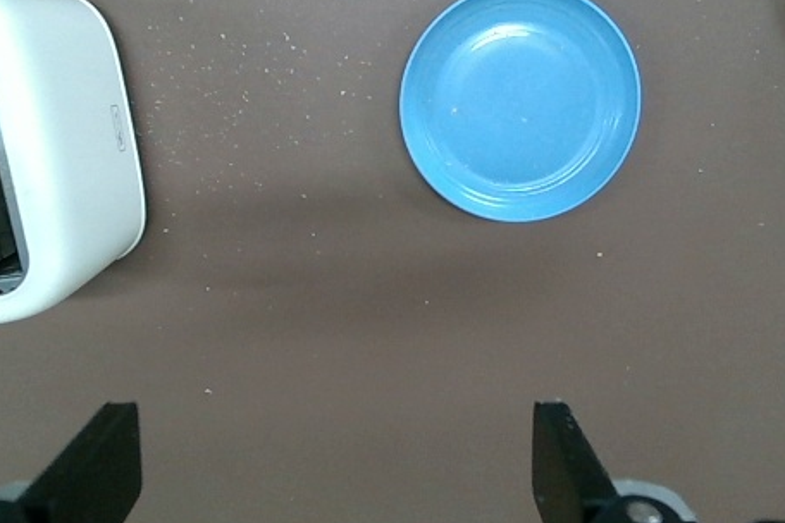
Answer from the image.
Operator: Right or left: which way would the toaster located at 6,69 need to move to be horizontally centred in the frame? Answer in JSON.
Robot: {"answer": "right"}
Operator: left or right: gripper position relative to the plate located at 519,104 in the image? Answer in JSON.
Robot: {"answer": "left"}
